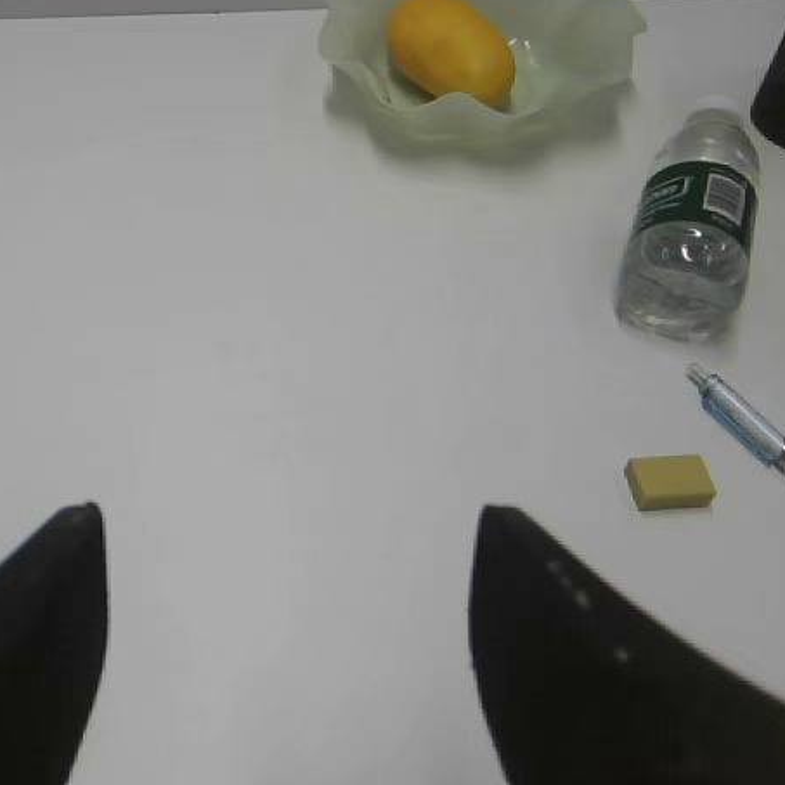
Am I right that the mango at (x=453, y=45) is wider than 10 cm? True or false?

False.

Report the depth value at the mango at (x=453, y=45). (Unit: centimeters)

The mango at (x=453, y=45) is at a depth of 56 cm.

